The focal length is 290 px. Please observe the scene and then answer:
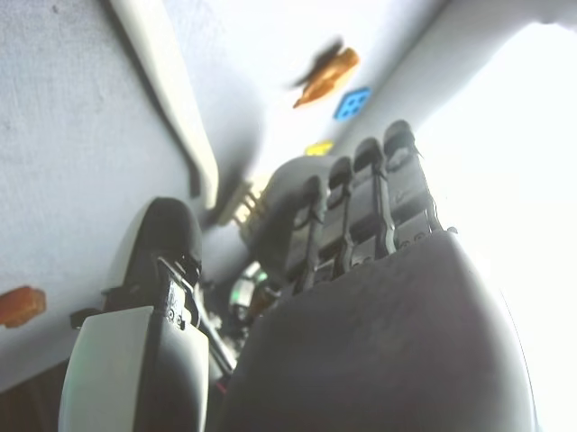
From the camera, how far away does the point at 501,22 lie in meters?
0.306

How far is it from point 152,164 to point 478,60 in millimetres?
371

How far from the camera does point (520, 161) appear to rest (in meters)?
0.398

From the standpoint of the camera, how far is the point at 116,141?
224mm

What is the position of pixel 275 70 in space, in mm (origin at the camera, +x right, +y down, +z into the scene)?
(-27, -137, 260)

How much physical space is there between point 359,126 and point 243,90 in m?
0.259

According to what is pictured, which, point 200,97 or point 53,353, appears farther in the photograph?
point 53,353

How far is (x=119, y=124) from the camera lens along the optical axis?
0.212 meters

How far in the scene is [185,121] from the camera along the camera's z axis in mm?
231

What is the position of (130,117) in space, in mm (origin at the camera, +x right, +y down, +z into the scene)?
(-128, -78, 212)

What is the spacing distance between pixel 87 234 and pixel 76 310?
21.7 centimetres

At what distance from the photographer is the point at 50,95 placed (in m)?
0.165

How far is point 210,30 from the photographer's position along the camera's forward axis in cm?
19.0

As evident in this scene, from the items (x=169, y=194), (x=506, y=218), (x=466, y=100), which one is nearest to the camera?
(x=169, y=194)

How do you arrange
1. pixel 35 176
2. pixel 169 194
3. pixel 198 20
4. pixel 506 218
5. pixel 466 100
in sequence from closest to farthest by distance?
pixel 198 20, pixel 35 176, pixel 169 194, pixel 466 100, pixel 506 218

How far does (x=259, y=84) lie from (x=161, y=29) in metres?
0.109

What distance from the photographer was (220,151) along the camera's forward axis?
1.031ft

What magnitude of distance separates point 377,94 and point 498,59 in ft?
0.497

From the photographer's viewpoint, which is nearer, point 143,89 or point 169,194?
point 143,89

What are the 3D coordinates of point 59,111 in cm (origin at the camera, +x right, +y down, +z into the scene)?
(-15.1, -7.0, 17.6)

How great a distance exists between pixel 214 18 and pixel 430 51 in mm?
288

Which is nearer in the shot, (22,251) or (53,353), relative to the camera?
(22,251)

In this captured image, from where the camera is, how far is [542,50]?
0.311 meters
